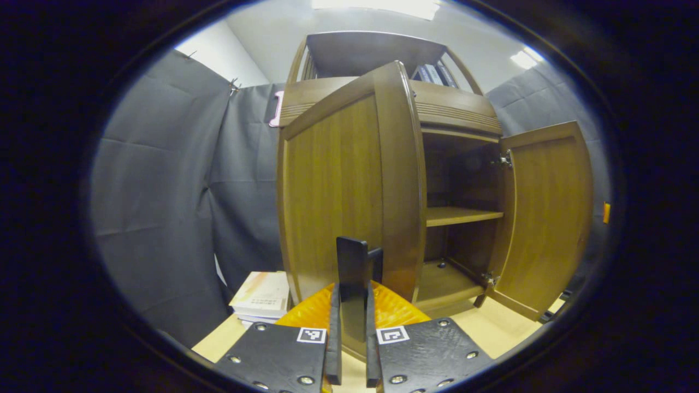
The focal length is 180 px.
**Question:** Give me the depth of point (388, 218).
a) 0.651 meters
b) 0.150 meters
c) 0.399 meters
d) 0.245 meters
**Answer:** b) 0.150 meters

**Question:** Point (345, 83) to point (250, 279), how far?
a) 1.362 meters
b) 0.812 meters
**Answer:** b) 0.812 meters

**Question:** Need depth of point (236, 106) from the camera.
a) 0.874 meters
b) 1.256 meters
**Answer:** a) 0.874 meters

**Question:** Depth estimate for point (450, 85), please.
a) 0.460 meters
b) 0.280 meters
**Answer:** a) 0.460 meters

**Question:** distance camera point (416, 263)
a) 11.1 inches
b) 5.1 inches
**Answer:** b) 5.1 inches

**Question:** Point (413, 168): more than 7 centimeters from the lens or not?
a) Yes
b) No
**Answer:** a) Yes

